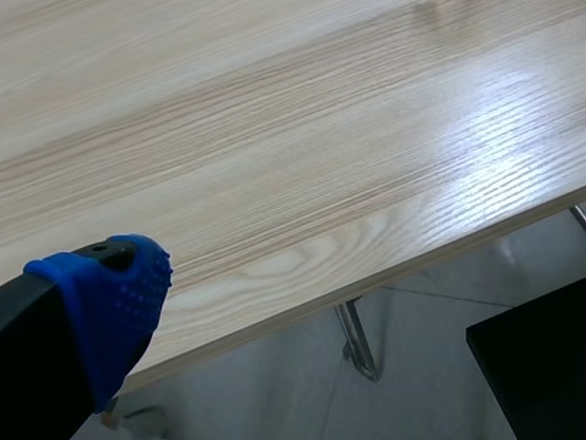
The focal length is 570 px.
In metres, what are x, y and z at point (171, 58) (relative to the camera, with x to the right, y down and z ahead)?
(-0.094, -0.126, 0.450)

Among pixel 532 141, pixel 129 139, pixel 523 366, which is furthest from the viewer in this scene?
pixel 523 366

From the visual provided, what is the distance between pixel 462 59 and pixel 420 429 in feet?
2.40

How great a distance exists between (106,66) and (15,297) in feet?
1.38

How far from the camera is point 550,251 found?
1044 mm

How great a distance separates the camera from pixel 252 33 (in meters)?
0.44

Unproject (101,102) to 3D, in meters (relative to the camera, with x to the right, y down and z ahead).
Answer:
(-0.143, -0.088, 0.439)

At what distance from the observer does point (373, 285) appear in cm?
30.4

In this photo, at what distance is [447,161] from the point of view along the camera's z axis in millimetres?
329

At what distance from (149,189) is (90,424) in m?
0.23

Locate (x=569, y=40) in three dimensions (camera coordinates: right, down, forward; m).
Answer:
(0.182, -0.119, 0.358)

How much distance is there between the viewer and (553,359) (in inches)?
18.63

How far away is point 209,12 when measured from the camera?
472mm

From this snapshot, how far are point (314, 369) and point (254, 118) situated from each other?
0.74 m

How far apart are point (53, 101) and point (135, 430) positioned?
2.607 feet

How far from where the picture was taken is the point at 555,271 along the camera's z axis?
3.343 feet

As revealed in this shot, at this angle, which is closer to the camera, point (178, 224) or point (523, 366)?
point (178, 224)

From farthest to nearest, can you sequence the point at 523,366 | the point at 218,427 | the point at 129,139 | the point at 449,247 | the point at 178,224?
the point at 218,427
the point at 523,366
the point at 129,139
the point at 178,224
the point at 449,247

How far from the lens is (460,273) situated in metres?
1.07

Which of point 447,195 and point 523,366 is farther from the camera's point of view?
point 523,366

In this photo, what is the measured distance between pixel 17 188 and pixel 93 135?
63 mm

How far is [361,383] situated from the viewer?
100.2 centimetres

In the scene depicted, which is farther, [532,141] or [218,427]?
[218,427]
